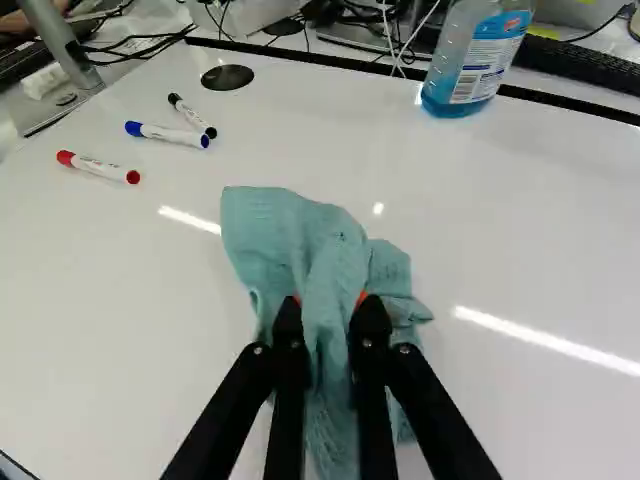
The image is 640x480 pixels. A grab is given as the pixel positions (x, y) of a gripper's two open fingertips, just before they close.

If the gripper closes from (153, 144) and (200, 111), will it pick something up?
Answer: Yes

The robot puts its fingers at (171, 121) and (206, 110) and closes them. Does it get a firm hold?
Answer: Yes

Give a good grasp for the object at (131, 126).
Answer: [[155, 145], [202, 111]]

